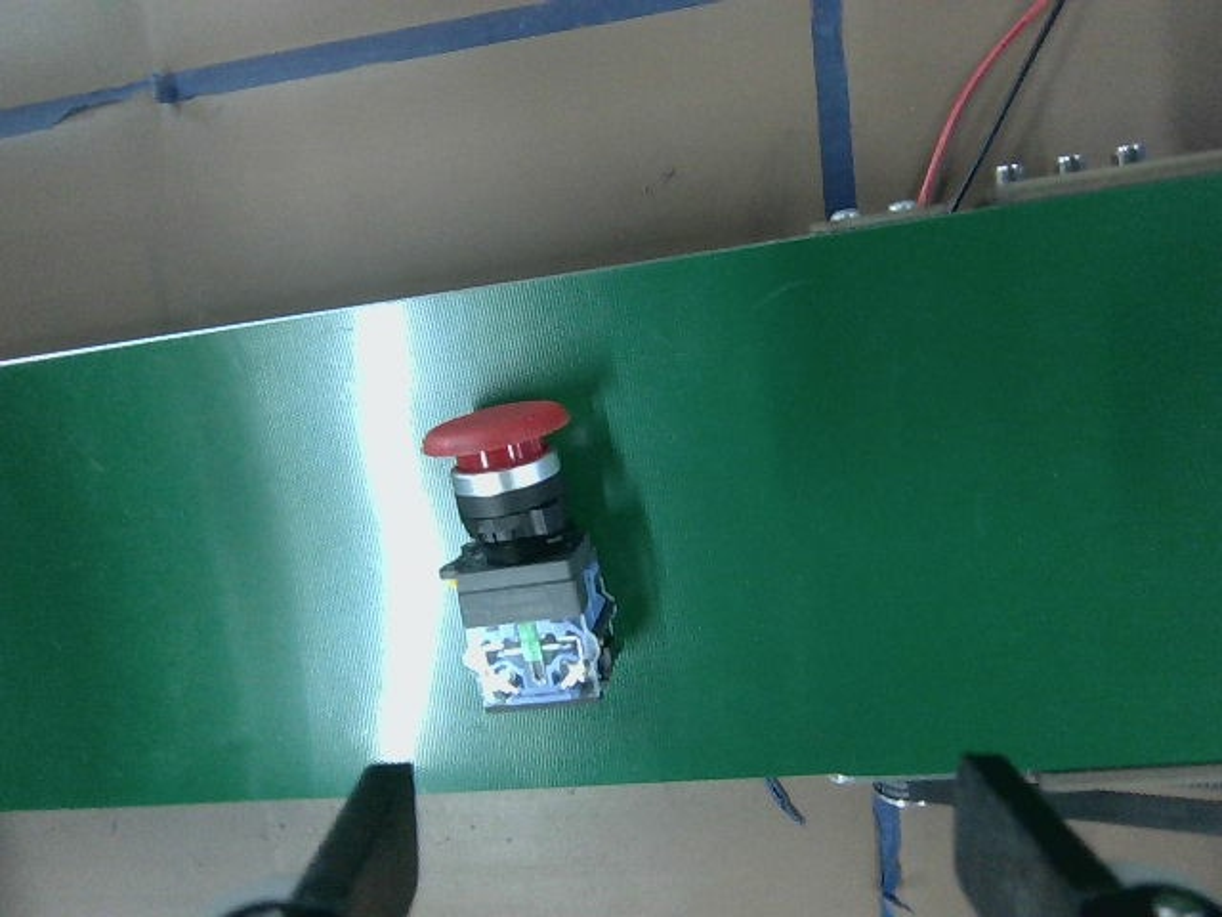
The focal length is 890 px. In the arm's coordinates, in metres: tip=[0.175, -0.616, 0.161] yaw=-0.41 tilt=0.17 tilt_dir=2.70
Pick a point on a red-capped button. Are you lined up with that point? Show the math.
Red-capped button: at (499, 438)
Spot straight below the gripper: (714, 624)
Gap right in the picture: about -0.053 m
Gap up in the picture: about 0.056 m
Picture right, in the arm's axes = (cos(yaw), sin(yaw)) = (cos(-0.41), sin(-0.41)) = (0.917, -0.399)
Picture up, in the arm's axes = (-sin(yaw), cos(yaw)) = (0.399, 0.917)
Move = gap right * picture right + gap up * picture up = -0.053 * (0.917, -0.399) + 0.056 * (0.399, 0.917) = (-0.026, 0.072) m
Target = tip + move = (0.175, -0.616) + (-0.026, 0.072) = (0.149, -0.544) m
Distance to move = sqrt((-0.026)^2 + 0.072^2) = 0.077 m
Lined up (within 0.02 m)? 0.077 >= 0.02, so no
